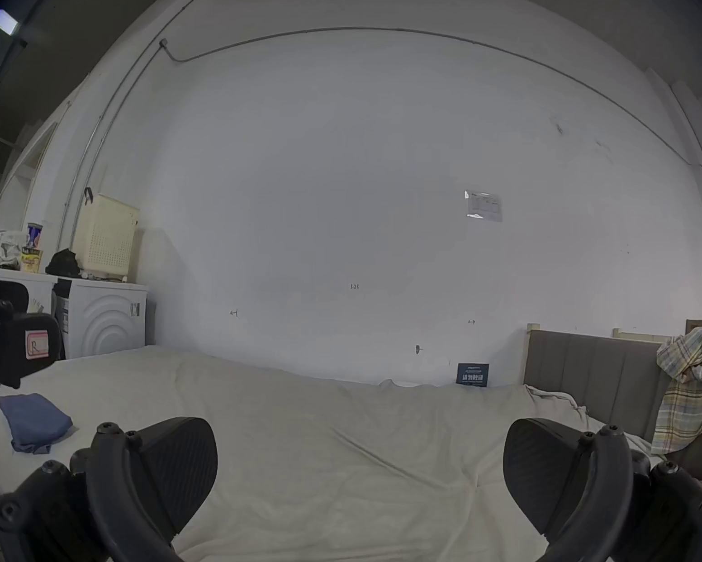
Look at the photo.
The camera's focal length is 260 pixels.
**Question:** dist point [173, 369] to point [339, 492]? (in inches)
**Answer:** 34.1in

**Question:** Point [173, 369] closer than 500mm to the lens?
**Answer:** no

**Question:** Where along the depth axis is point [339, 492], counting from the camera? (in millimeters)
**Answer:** 370mm

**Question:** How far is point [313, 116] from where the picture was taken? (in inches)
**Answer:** 56.2in

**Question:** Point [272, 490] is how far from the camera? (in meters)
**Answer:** 0.348m

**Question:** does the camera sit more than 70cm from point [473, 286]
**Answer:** yes

